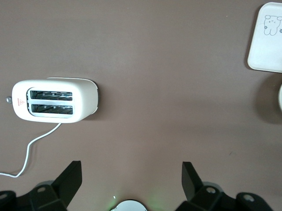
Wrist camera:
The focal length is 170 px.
Do you know how far the fingertips are from the white toaster near (54, 101) in centimeters? Roughly is fine. Tell me briefly.
Answer:
roughly 45 centimeters
